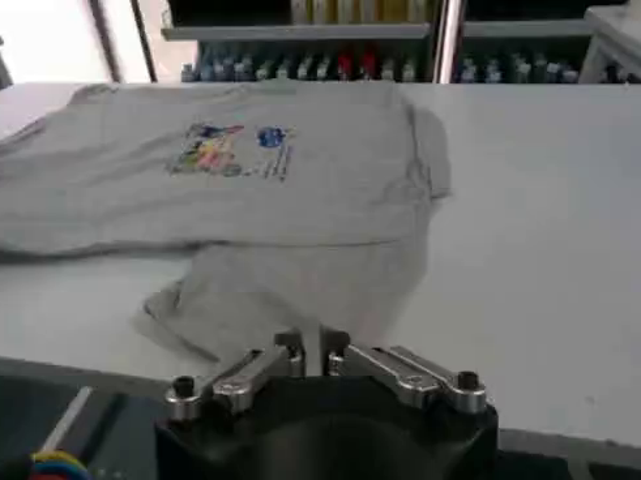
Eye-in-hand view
Prompt: Who is nearer to the camera, the point at (588,69) or the point at (623,308)? Use a full sentence.
Response: When the point at (588,69) and the point at (623,308) are compared by distance to the camera, the closer is the point at (623,308).

Prompt: Does the point at (112,240) fall at a range of less than 70 centimetres from the camera?
Response: yes

Prompt: How far away does the point at (56,218) sit from the point where this was shot? Round it. Use a full sentence.
Response: The point at (56,218) is at a depth of 43 centimetres.

Prompt: Between the point at (316,123) and the point at (468,369), which is at greater depth? Use a full sentence.
Response: Comparing how far the point at (316,123) and the point at (468,369) are from the camera, the farther is the point at (316,123).

Prompt: What distance is the point at (487,313) from the camera at? Round it. Use a full sentence.
Response: The range from the camera to the point at (487,313) is 32 centimetres.

Prompt: Can you estimate how far the point at (487,313) is from the point at (623,308)? Round it. Use a full sentence.
Response: The point at (487,313) lies at a distance from the point at (623,308) of about 10 centimetres.

